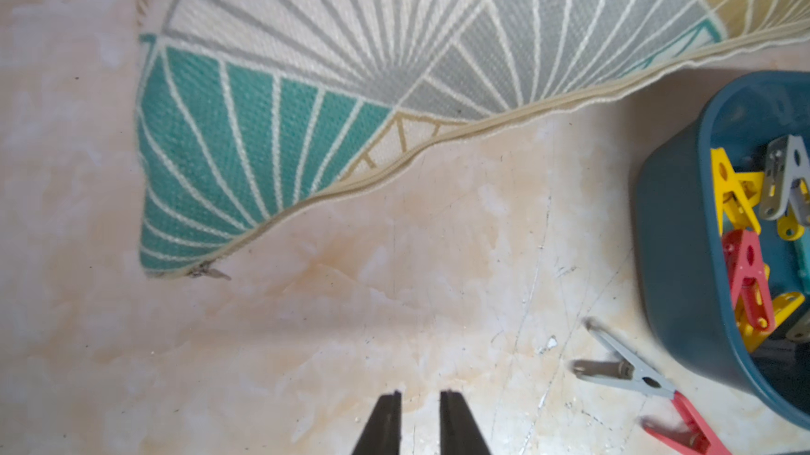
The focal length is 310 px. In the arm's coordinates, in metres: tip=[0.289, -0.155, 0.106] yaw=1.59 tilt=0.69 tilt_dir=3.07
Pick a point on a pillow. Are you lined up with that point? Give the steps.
Pillow: pixel (316, 65)
Going straight down, the gripper lands at: (406, 357)
Offset right in the picture ≈ -0.031 m
Offset up in the picture ≈ 0.094 m
Picture right, in the arm's axes = (cos(yaw), sin(yaw)) = (cos(1.59), sin(1.59)) = (-0.019, 1.000)
Picture up, in the arm's axes = (-sin(yaw), cos(yaw)) = (-1.000, -0.019)
Move = offset right × picture right + offset up × picture up = -0.031 × (-0.019, 1.000) + 0.094 × (-1.000, -0.019) = (-0.093, -0.033) m
New position = tip + move = (0.289, -0.155) + (-0.093, -0.033) = (0.196, -0.188) m
Distance to move = √((-0.093)² + (-0.033)²) = 0.099 m
Lined up (within 0.02 m)? 0.099 ≥ 0.02, so no
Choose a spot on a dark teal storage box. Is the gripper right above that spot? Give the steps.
Dark teal storage box: pixel (767, 105)
Going straight down, the gripper lands at: (406, 357)
Offset right in the picture ≈ 0.206 m
Offset up in the picture ≈ 0.132 m
Picture right, in the arm's axes = (cos(yaw), sin(yaw)) = (cos(1.59), sin(1.59)) = (-0.019, 1.000)
Picture up, in the arm's axes = (-sin(yaw), cos(yaw)) = (-1.000, -0.019)
Move = offset right × picture right + offset up × picture up = 0.206 × (-0.019, 1.000) + 0.132 × (-1.000, -0.019) = (-0.136, 0.203) m
New position = tip + move = (0.289, -0.155) + (-0.136, 0.203) = (0.153, 0.048) m
Distance to move = √((-0.136)² + 0.203²) = 0.244 m
Lined up (within 0.02 m)? 0.244 ≥ 0.02, so no
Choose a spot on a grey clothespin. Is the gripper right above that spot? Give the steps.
Grey clothespin: pixel (637, 376)
Going straight down, the gripper lands at: (406, 357)
Offset right in the picture ≈ 0.136 m
Offset up in the picture ≈ -0.011 m
Picture right, in the arm's axes = (cos(yaw), sin(yaw)) = (cos(1.59), sin(1.59)) = (-0.019, 1.000)
Picture up, in the arm's axes = (-sin(yaw), cos(yaw)) = (-1.000, -0.019)
Move = offset right × picture right + offset up × picture up = 0.136 × (-0.019, 1.000) + (-0.011) × (-1.000, -0.019) = (0.008, 0.136) m
New position = tip + move = (0.289, -0.155) + (0.008, 0.136) = (0.297, -0.019) m
Distance to move = √(0.008² + 0.136²) = 0.136 m
Lined up (within 0.02 m)? 0.136 ≥ 0.02, so no
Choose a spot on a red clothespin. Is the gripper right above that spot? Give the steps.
Red clothespin: pixel (748, 285)
Going straight down, the gripper lands at: (406, 357)
Offset right in the picture ≈ 0.206 m
Offset up in the picture ≈ 0.038 m
Picture right, in the arm's axes = (cos(yaw), sin(yaw)) = (cos(1.59), sin(1.59)) = (-0.019, 1.000)
Picture up, in the arm's axes = (-sin(yaw), cos(yaw)) = (-1.000, -0.019)
Move = offset right × picture right + offset up × picture up = 0.206 × (-0.019, 1.000) + 0.038 × (-1.000, -0.019) = (-0.042, 0.205) m
New position = tip + move = (0.289, -0.155) + (-0.042, 0.205) = (0.247, 0.050) m
Distance to move = √((-0.042)² + 0.205²) = 0.209 m
Lined up (within 0.02 m)? 0.209 ≥ 0.02, so no
